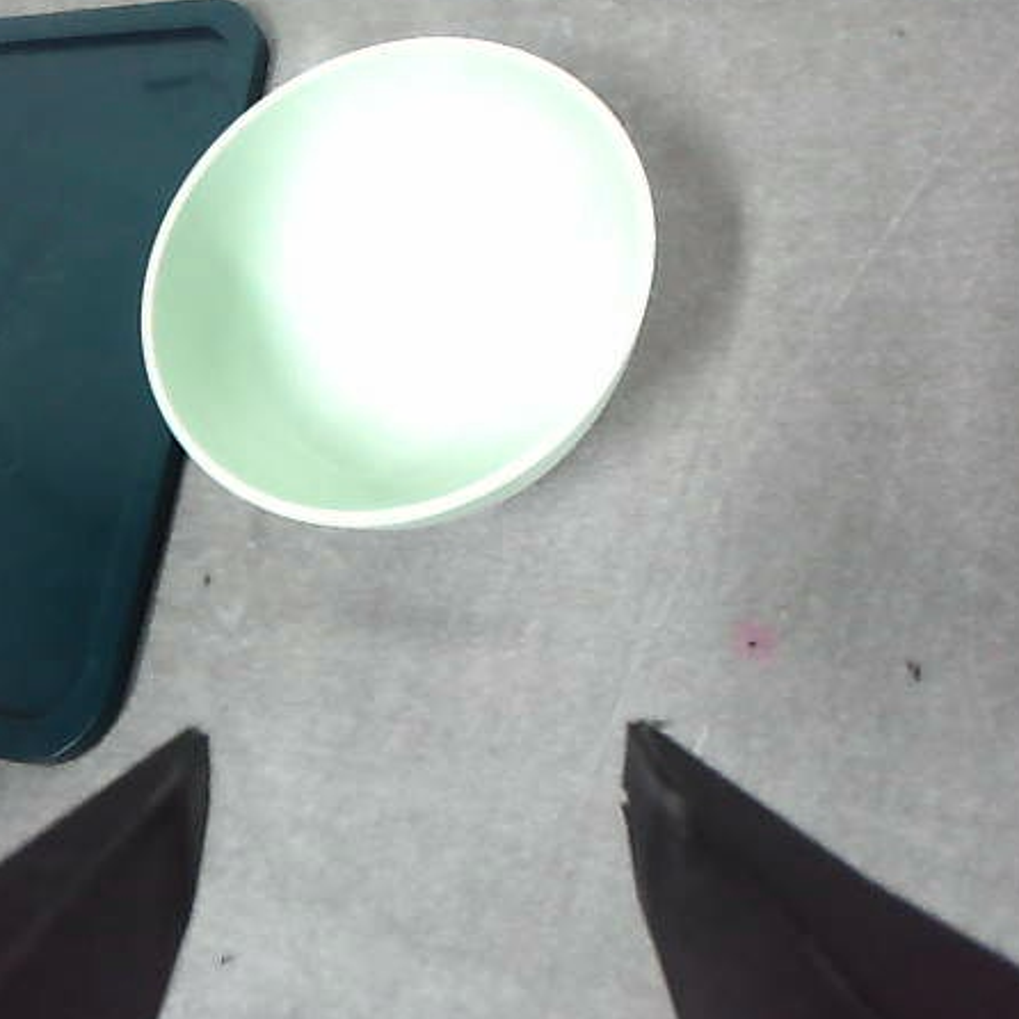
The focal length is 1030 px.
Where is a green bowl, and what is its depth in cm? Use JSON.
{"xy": [400, 275], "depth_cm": 32.8}
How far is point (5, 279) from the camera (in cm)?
36.6
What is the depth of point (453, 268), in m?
0.32
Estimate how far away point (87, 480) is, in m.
0.33
